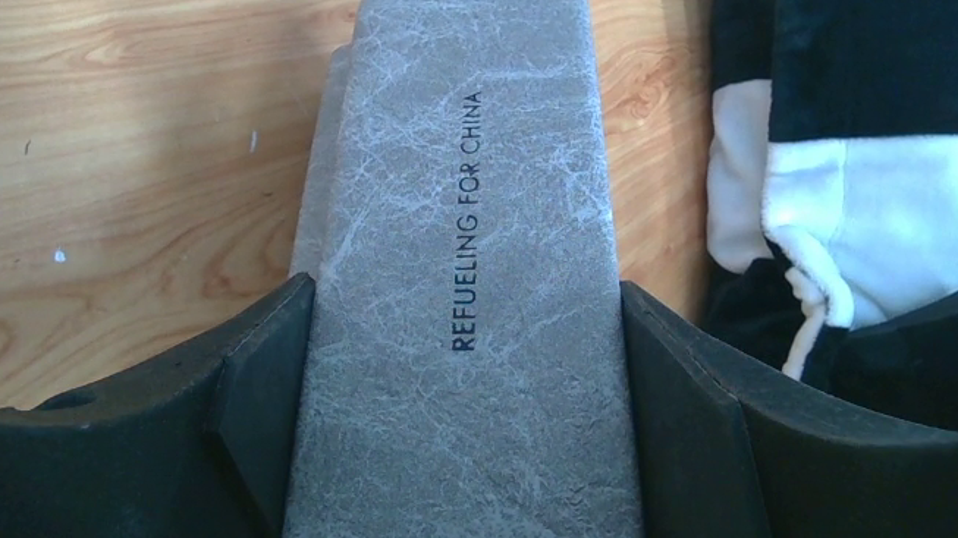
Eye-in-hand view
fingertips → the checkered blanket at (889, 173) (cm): 31.9
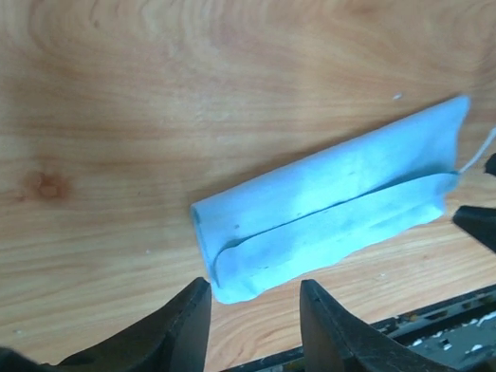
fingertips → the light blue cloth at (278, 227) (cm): 4.0
